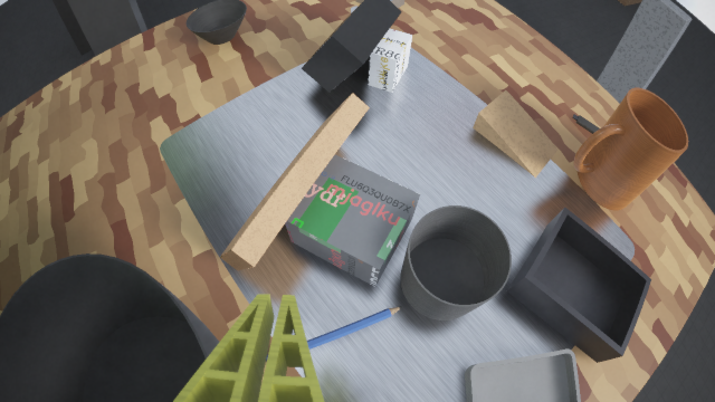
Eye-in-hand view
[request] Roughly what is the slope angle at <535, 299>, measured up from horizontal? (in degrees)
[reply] 90
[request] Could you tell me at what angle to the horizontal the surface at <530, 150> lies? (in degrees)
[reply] 16
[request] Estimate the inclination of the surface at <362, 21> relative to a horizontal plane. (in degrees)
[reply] 36
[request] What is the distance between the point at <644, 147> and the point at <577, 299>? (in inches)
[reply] 6.1
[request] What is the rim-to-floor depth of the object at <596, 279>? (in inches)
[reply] 1.3
